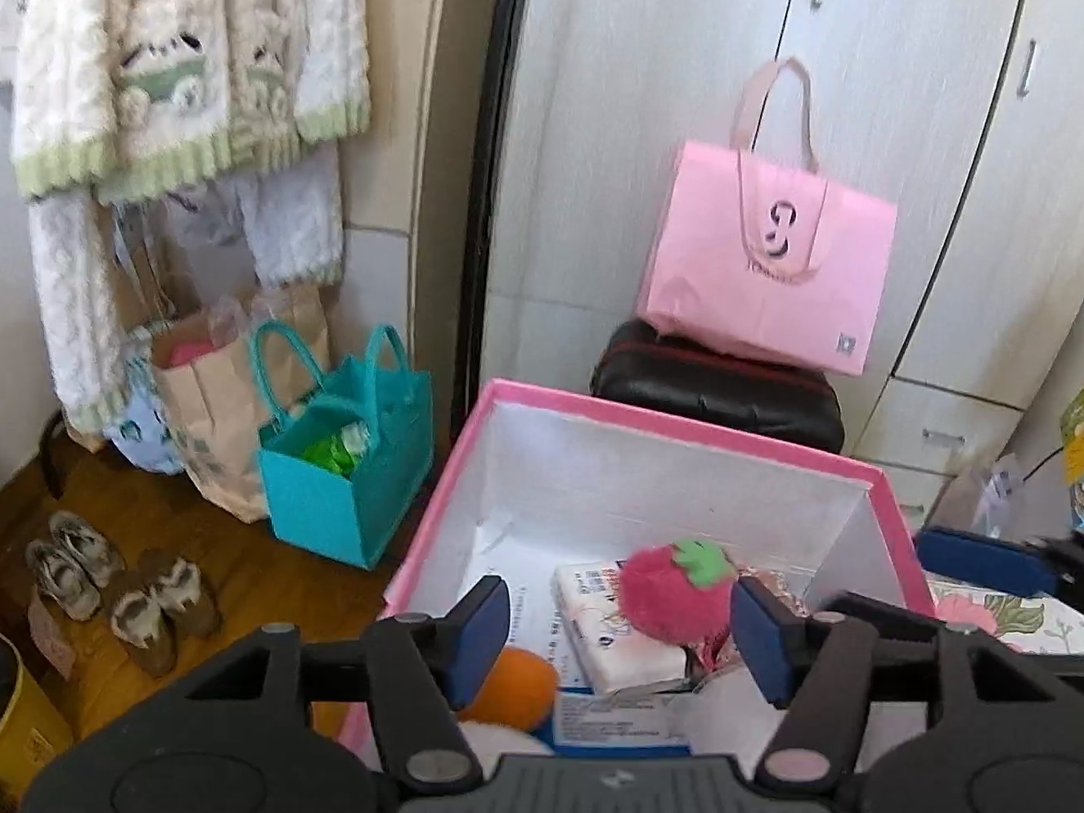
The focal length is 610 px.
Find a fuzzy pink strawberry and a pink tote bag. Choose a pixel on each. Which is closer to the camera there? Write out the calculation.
Fuzzy pink strawberry: pixel (673, 591), depth ~ 26.4 cm
Pink tote bag: pixel (766, 277), depth ~ 75.7 cm
Compare the depths: 26.4 < 75.7
Closer to the camera: fuzzy pink strawberry
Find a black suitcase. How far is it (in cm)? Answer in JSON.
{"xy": [717, 396], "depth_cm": 78.2}
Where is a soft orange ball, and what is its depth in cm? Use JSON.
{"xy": [518, 682], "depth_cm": 22.9}
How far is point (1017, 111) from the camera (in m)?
0.67
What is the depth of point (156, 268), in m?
0.99
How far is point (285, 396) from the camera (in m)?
0.86
